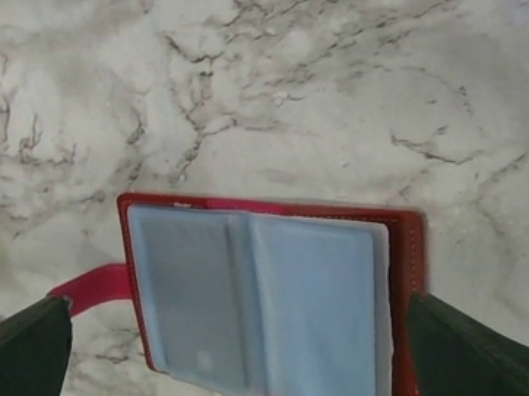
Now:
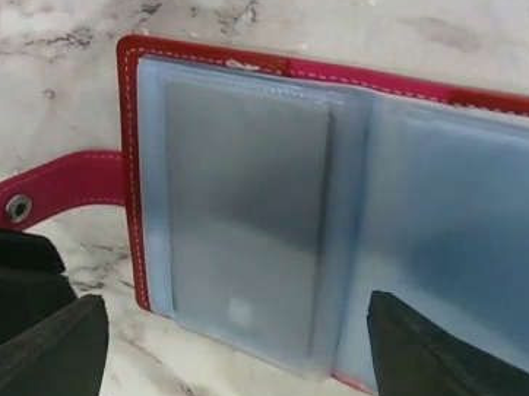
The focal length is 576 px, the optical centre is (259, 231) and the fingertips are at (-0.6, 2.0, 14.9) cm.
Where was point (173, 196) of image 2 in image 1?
[155, 288]
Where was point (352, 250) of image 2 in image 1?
[258, 309]
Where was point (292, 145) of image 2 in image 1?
[211, 248]
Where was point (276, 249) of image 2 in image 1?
[216, 314]
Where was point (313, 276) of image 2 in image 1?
[238, 329]
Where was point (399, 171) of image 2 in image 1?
[270, 258]
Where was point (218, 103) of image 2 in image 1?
[170, 227]
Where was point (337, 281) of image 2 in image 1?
[254, 330]
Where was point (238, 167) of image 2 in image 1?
[186, 265]
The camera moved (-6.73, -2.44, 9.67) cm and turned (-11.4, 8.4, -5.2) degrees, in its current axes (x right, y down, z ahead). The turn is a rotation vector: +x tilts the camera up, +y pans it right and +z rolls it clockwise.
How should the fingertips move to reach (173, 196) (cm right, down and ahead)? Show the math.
Match in image 1: (155, 288)
Lens distortion: small
Corrected for the turn = (155, 288) rotated by (11.4, -8.4, 5.2) degrees = (65, 159)
Disparity in x = 65 − 173 = -108 px
Pixels from centre = 65 − 259 = -194 px
Depth = (focal length × move right − pixels from centre × move ahead) ÷ disparity = (576 × (-6.73) − (-194) × 9.67) ÷ (-108) = (-3876.48 − (-1875.98)) ÷ (-108) = -2000.5 ÷ (-108) = 18.5 cm
Right of the camera = (x − centre x) × depth ÷ focal length = (173 − 259) × 18.5 ÷ 576 = -2.8 cm
Down from the camera = (y − centre y) × depth ÷ focal length = (196 − 231) × 18.5 ÷ 576 = -1.1 cm
Offset = (right, down, depth) − fingertips = (-2.8, -1.1, 18.5) − (-0.6, 2.0, 14.9) = (-2.2, -3.1, 3.6) cm
Is that point where the fingertips would close? no
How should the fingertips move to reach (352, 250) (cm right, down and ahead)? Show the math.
Match in image 1: (258, 309)
Lens distortion: small
Corrected for the turn = (258, 309) rotated by (11.4, -8.4, 5.2) degrees = (171, 190)
Disparity in x = 171 − 352 = -181 px
Pixels from centre = 171 − 259 = -88 px
Depth = (focal length × move right − pixels from centre × move ahead) ÷ disparity = (576 × (-6.73) − (-88) × 9.67) ÷ (-181) = (-3876.48 − (-850.96)) ÷ (-181) = -3025.52 ÷ (-181) = 16.7 cm
Right of the camera = (x − centre x) × depth ÷ focal length = (352 − 259) × 16.7 ÷ 576 = 2.7 cm
Down from the camera = (y − centre y) × depth ÷ focal length = (250 − 231) × 16.7 ÷ 576 = 0.6 cm
Offset = (right, down, depth) − fingertips = (2.7, 0.6, 16.7) − (-0.6, 2.0, 14.9) = (3.3, -1.4, 1.8) cm
Is that point where the fingertips would close? no
